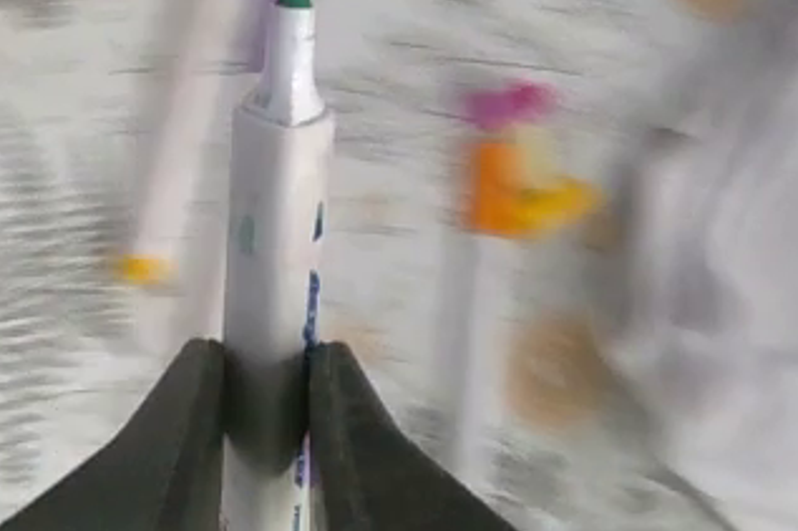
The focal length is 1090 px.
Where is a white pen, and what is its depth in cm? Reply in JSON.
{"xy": [283, 119], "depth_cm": 12.2}
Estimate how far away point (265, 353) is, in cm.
13.3
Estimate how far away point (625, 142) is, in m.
0.373
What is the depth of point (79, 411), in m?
0.284
